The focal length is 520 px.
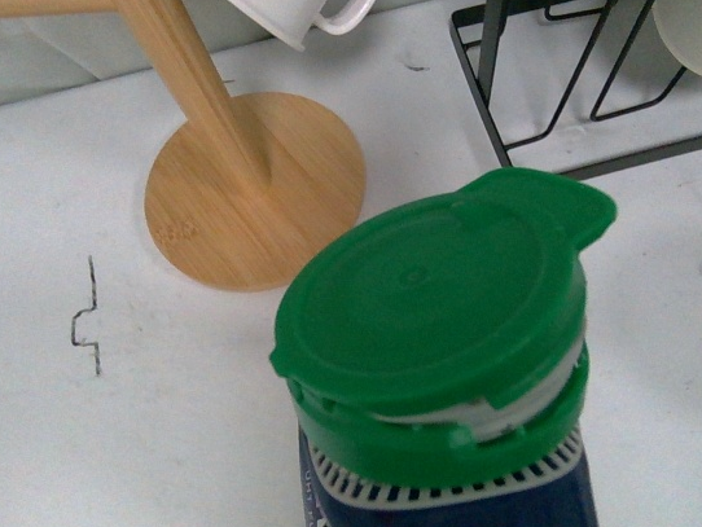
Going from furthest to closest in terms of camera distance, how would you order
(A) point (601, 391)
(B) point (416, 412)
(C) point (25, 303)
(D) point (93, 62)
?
1. (D) point (93, 62)
2. (C) point (25, 303)
3. (A) point (601, 391)
4. (B) point (416, 412)

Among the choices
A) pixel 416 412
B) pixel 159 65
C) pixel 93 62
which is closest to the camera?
pixel 416 412

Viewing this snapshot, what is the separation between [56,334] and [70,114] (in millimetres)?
149

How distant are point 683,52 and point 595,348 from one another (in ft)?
0.448

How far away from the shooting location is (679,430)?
0.226 meters

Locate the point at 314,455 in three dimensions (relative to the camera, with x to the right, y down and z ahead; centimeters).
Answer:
(-0.5, 2.7, 7.1)

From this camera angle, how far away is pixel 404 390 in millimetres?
61

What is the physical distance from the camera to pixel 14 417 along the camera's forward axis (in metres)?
0.267

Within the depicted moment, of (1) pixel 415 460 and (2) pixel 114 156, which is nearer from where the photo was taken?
(1) pixel 415 460

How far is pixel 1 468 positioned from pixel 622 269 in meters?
0.329

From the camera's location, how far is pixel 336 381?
65 millimetres

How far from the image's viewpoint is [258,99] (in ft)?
1.014

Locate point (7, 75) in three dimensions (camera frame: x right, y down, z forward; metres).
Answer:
(-0.207, -0.113, 0.318)

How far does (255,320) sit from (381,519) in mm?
213

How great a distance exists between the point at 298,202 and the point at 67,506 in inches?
7.42

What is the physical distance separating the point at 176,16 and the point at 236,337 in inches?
5.96

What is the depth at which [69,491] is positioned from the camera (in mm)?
249

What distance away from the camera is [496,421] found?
6.3 cm

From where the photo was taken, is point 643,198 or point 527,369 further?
point 643,198

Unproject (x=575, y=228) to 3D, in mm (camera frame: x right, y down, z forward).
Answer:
(33, -5, 75)

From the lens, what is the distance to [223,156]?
24.5cm

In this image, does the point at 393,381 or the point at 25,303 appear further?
the point at 25,303

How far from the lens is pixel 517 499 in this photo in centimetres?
6.2
